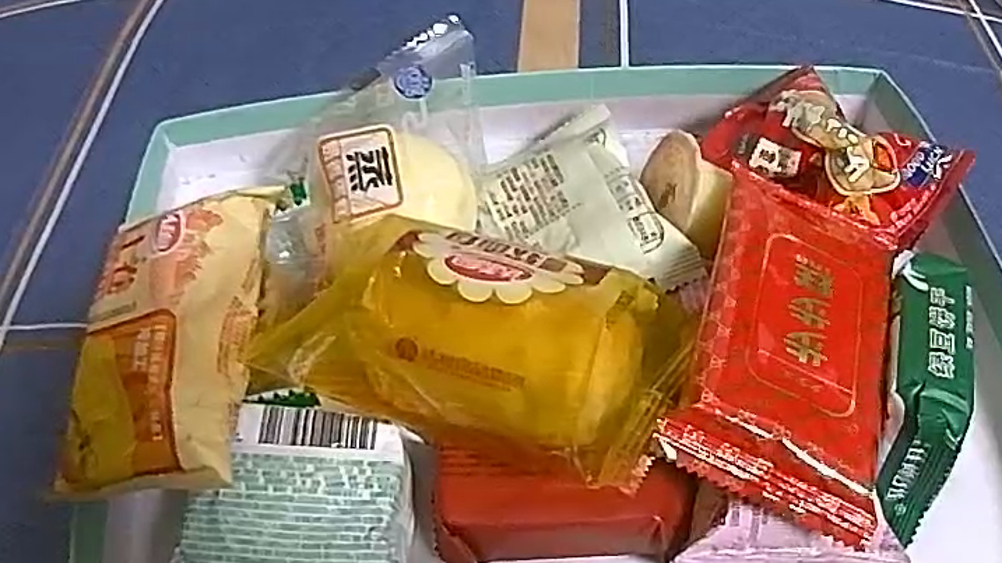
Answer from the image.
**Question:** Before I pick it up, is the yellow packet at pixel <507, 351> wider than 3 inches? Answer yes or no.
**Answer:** No.

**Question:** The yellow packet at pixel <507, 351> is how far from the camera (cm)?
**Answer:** 19.6

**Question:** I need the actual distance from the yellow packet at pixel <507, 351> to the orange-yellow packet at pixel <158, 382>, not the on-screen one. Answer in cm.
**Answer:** 8.5

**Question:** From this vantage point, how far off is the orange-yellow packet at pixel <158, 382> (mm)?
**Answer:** 189

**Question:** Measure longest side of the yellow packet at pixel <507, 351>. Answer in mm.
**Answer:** 95

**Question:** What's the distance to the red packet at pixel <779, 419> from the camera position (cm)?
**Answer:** 20.1

